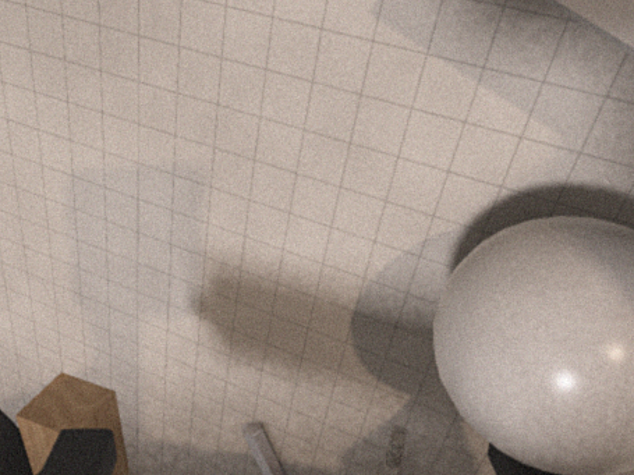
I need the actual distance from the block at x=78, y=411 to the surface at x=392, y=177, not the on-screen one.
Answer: 5.1 inches or so.
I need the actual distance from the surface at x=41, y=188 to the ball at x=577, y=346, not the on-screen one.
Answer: 5.5 inches or so.
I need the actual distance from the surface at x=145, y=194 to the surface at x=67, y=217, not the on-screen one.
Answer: 1.2 inches or so.
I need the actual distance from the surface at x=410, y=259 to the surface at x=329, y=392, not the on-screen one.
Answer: 1.9 inches or so.
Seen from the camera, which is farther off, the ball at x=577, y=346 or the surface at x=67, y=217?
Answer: The surface at x=67, y=217, I'd say.
